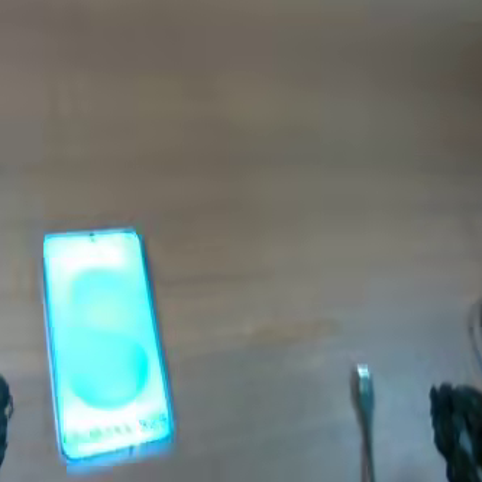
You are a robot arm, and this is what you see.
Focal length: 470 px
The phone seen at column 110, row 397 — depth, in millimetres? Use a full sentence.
From where the picture was taken, the phone seen at column 110, row 397 is about 299 mm away.

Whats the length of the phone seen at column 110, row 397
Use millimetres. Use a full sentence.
Based on the photo, the length of the phone seen at column 110, row 397 is estimated at 152 mm.

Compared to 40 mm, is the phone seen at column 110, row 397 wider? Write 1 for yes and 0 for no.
1

